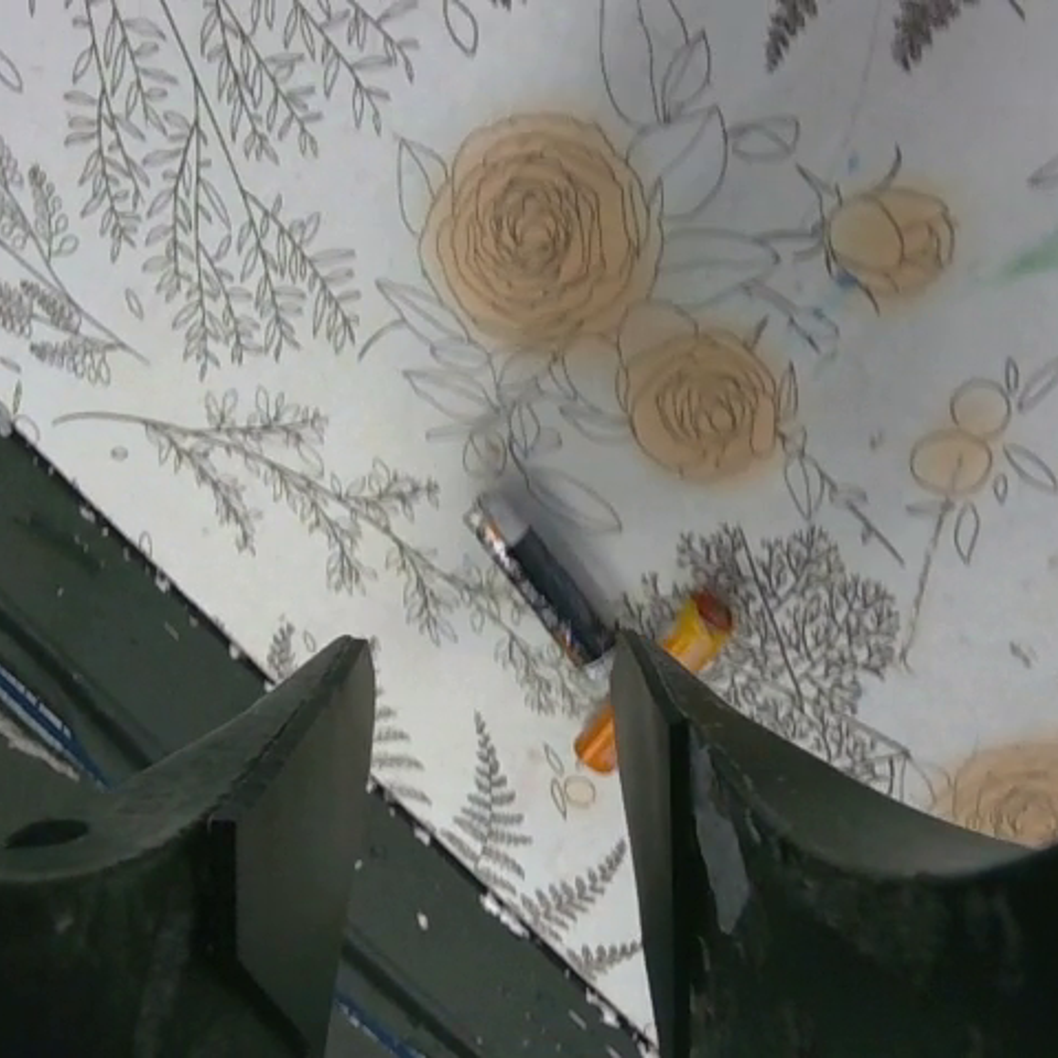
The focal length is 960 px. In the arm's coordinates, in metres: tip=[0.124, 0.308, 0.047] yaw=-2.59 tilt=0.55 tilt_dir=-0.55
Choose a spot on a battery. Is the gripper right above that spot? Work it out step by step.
Battery: at (523, 556)
Going straight down, the gripper lands at: (544, 564)
Gap right in the image: about -0.004 m
Gap up in the image: about 0.001 m
Image right, in the arm's axes = (cos(yaw), sin(yaw)) = (cos(-2.59), sin(-2.59)) = (-0.852, -0.524)
Image up, in the arm's axes = (-sin(yaw), cos(yaw)) = (0.524, -0.852)
Move = gap right * image right + gap up * image up = -0.004 * (-0.852, -0.524) + 0.001 * (0.524, -0.852) = (0.004, 0.001) m
New position = tip + move = (0.124, 0.308) + (0.004, 0.001) = (0.128, 0.309) m
Length of the move = sqrt(0.004^2 + 0.001^2) = 0.004 m
Lined up (within 0.02 m)? 0.004 < 0.02, so yes
